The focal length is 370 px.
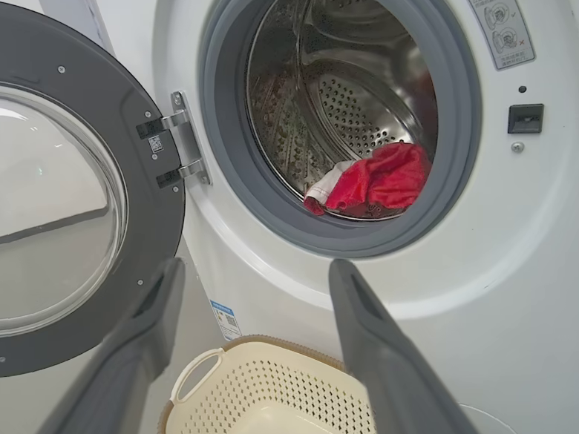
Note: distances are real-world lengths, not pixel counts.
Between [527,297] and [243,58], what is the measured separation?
385 millimetres

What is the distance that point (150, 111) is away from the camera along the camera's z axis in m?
0.439

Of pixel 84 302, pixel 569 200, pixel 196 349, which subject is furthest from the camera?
pixel 196 349

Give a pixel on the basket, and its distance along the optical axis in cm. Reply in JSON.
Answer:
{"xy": [260, 418], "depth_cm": 58.2}

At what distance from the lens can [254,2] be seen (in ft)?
1.170

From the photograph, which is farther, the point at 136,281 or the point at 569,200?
the point at 136,281

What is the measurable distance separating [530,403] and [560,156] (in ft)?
0.827

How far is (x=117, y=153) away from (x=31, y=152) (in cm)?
9.5

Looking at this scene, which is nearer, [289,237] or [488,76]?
[488,76]

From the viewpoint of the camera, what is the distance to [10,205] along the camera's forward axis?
0.351m

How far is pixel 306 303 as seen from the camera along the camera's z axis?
19.90 inches

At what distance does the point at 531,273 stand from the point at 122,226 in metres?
0.434

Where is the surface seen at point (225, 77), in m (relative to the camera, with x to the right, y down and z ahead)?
(-0.079, -0.172, 0.432)

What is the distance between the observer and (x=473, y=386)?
40.8cm

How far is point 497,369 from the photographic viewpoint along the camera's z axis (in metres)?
0.379

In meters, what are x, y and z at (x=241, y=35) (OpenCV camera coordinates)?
(-0.055, -0.208, 0.402)

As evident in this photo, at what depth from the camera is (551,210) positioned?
287 millimetres

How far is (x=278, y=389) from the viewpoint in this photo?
0.588m
